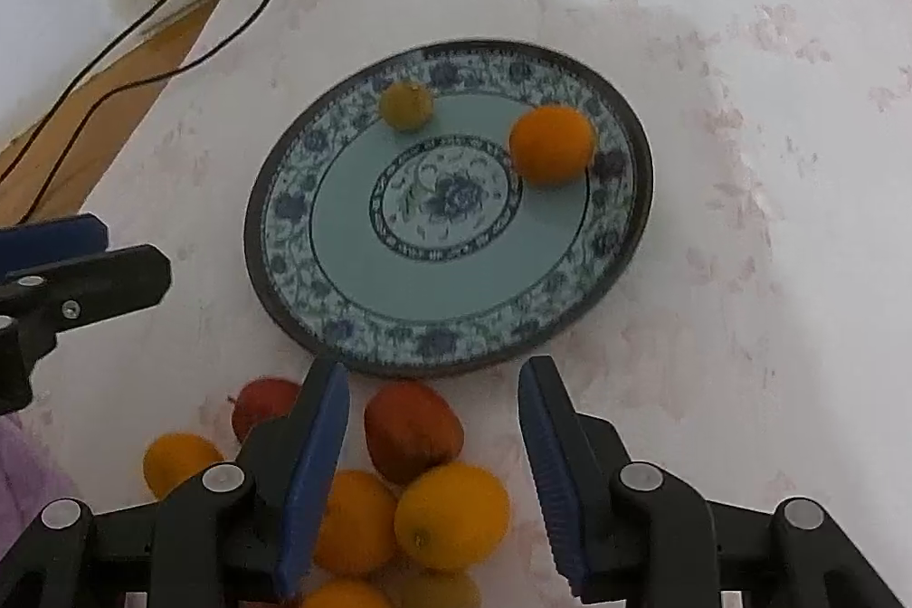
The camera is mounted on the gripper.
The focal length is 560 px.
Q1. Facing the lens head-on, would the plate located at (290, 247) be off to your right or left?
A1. Right.

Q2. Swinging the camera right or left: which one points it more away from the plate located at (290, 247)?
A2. Right.

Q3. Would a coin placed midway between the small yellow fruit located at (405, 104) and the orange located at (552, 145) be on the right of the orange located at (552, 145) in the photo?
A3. No.

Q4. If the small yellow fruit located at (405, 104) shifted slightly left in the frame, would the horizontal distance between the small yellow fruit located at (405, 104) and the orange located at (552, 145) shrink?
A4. No.

